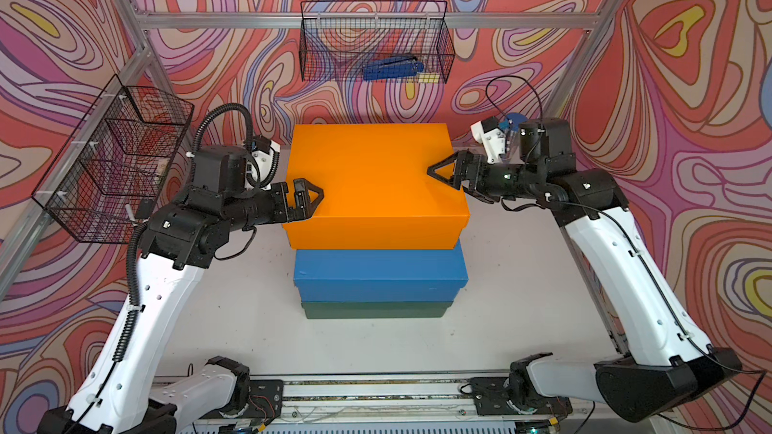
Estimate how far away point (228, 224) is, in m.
0.460
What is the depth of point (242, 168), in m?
0.485
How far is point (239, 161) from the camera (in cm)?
47.9
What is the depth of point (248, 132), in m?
0.539
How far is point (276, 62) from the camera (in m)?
1.030
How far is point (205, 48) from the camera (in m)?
0.986
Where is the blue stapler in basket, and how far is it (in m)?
(410, 67), 0.879 m
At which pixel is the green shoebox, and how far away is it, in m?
(330, 310), 0.796 m
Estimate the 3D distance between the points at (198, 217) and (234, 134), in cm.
82.3
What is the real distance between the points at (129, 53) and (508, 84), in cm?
106.7
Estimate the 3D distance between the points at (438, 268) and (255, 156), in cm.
40.6
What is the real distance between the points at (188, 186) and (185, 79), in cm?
72.8
